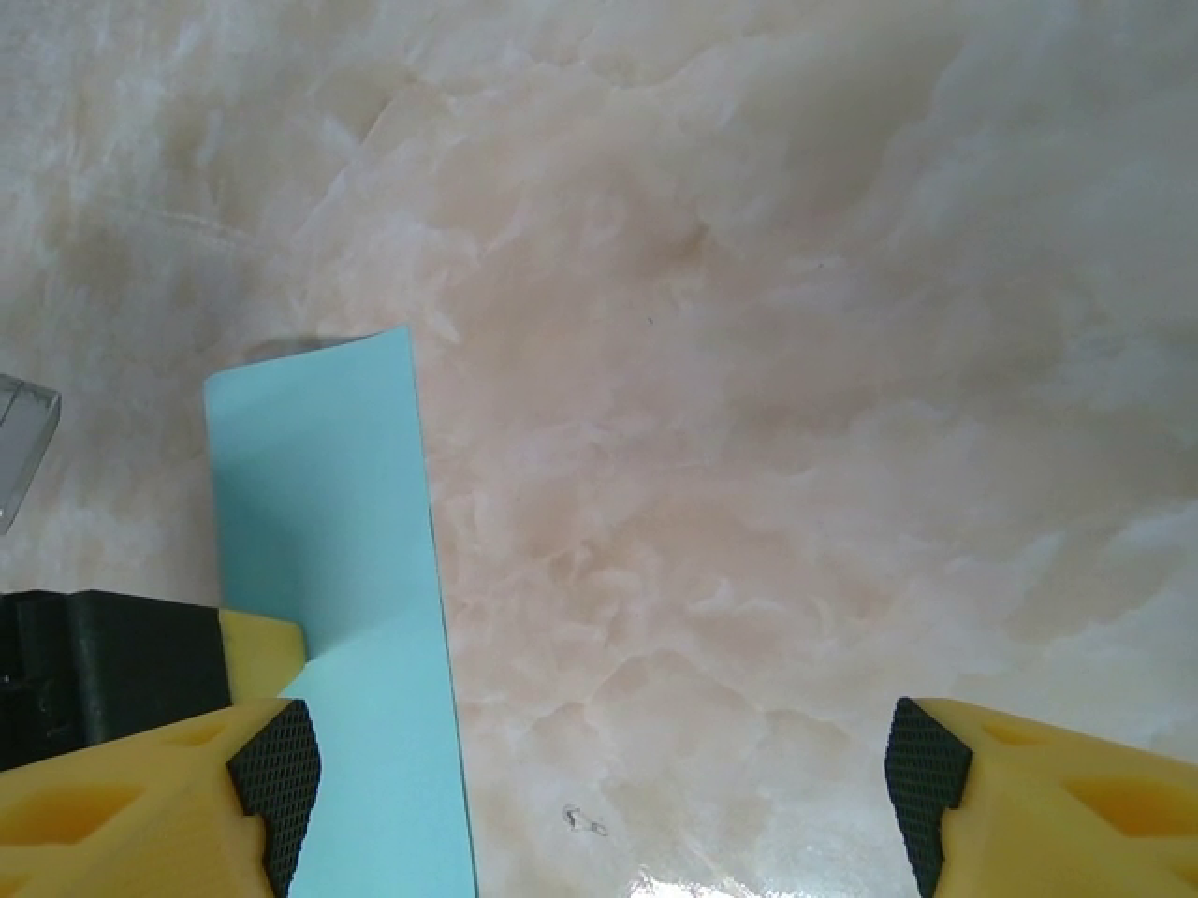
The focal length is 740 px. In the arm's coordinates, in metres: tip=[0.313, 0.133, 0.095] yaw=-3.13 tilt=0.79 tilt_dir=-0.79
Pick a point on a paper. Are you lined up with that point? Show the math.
Paper: at (313, 434)
Spot straight below the gripper: (821, 640)
Offset right in the picture ≈ -0.182 m
Offset up in the picture ≈ 0.058 m
Picture right, in the arm's axes = (cos(yaw), sin(yaw)) = (cos(-3.13), sin(-3.13)) = (-1.000, -0.012)
Picture up, in the arm's axes = (-sin(yaw), cos(yaw)) = (0.012, -1.000)
Move = offset right · picture right + offset up · picture up = -0.182 · (-1.000, -0.012) + 0.058 · (0.012, -1.000) = (0.183, -0.056) m
New position = tip + move = (0.313, 0.133) + (0.183, -0.056) = (0.496, 0.077) m
Length of the move = √(0.183² + (-0.056)²) = 0.191 m
Lined up (within 0.02 m)? 0.191 ≥ 0.02, so no
